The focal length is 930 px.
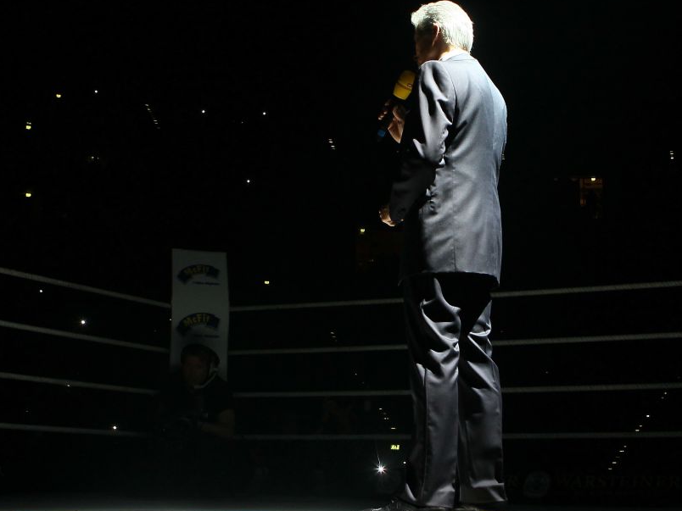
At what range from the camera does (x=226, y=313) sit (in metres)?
5.28

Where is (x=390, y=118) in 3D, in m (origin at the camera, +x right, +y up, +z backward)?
(0.17, 0.48, -3.29)

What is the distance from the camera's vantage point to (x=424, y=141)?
8.25ft

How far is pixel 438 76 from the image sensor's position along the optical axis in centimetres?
258

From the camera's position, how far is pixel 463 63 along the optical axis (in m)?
2.71

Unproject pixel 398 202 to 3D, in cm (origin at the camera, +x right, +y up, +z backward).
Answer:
(16, 15, -252)

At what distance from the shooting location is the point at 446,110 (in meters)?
2.57

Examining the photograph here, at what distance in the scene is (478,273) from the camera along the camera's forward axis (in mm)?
2528

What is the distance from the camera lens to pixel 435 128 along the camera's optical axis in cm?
252

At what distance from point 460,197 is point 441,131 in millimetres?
187

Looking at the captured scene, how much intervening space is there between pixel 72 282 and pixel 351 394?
163 cm

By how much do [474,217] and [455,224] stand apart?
2.6 inches

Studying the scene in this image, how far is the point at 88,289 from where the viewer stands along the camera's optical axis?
5.01 metres

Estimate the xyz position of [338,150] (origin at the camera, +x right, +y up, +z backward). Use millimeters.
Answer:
(-19, 672, -5930)

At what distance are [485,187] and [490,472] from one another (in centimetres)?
80

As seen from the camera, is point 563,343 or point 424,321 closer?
point 424,321

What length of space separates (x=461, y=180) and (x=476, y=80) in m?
0.31

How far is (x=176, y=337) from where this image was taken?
5.09 m

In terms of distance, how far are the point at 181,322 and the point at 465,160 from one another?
286cm
